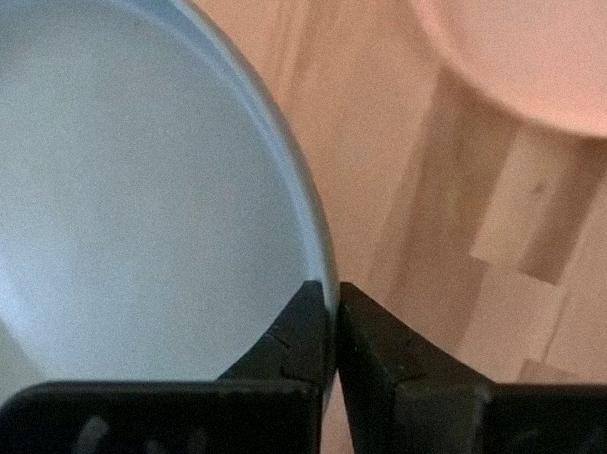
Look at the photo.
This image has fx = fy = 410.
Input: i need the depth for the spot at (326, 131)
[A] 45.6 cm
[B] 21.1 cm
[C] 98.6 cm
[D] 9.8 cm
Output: B
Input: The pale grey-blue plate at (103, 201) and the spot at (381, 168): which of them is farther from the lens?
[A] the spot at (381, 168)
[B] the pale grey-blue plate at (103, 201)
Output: A
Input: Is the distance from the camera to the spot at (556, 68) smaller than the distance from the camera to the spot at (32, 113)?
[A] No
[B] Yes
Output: A
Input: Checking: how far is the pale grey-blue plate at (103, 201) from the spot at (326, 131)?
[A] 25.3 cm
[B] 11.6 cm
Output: B
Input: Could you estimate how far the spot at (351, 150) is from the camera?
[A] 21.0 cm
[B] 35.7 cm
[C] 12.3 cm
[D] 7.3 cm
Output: A
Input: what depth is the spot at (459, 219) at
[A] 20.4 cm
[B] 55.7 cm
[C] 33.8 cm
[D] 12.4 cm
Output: A
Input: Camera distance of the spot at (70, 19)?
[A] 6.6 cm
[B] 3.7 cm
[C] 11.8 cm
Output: C
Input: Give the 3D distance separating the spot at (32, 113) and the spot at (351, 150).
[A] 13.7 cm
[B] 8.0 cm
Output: A
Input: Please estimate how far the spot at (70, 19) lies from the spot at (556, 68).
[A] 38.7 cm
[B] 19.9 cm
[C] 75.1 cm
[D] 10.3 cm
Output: B
